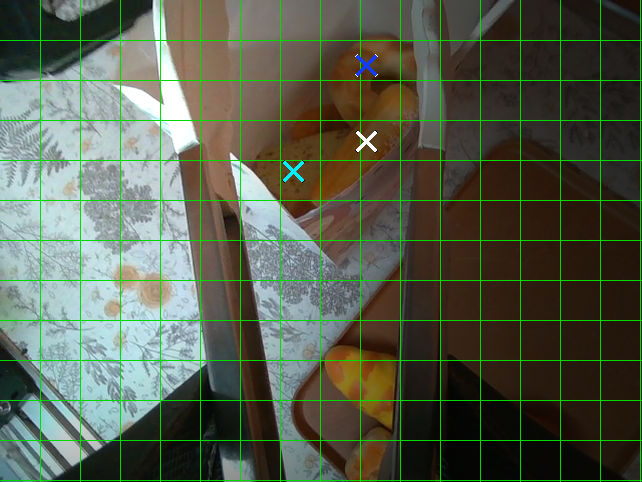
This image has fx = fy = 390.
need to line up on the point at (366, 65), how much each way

You'd go 3.6 cm to the right and 5.7 cm up.

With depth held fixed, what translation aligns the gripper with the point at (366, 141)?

Move the gripper 2.9 cm to the right and 1.2 cm up.

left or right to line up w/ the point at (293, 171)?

Left, judging by the image.

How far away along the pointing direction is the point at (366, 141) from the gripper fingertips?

About 21.0 cm along the axis.

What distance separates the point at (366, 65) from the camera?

Maybe 34.7 cm.

